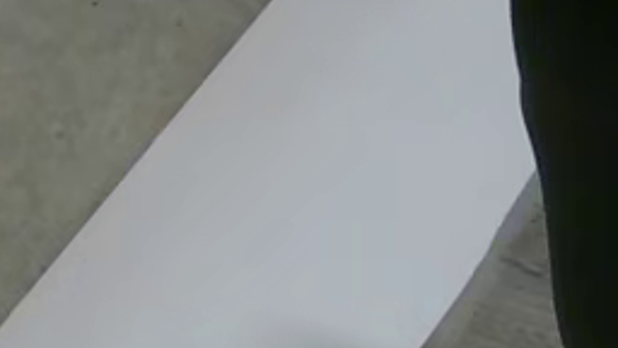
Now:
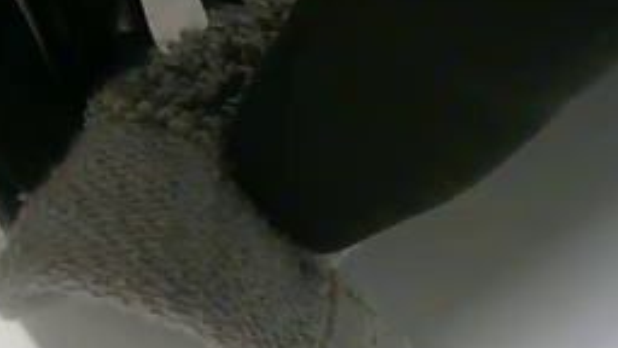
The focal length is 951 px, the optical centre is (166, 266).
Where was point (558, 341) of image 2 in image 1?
out of view
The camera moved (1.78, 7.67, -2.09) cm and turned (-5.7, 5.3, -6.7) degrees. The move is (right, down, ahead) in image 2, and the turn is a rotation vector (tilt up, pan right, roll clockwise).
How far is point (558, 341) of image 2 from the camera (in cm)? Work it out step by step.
Same point in image 1: out of view, so can't triangulate
Depth ≈ 15.6 cm
